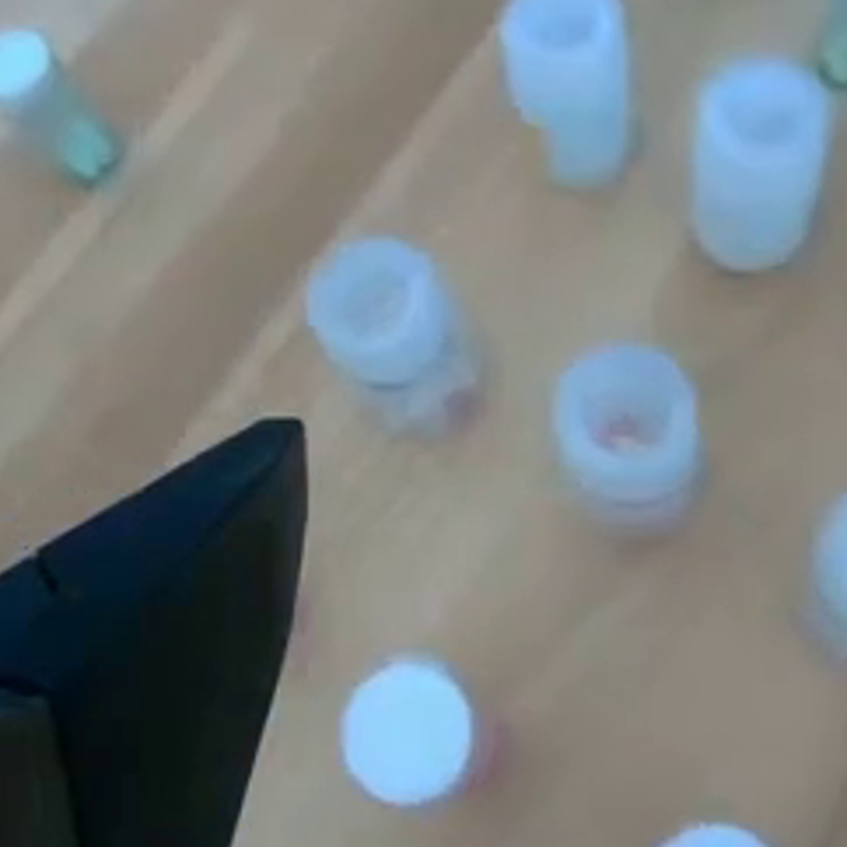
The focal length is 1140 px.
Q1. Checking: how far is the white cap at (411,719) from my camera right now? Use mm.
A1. Somewhere near 225 millimeters.

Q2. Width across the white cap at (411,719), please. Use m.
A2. About 0.027 meters.

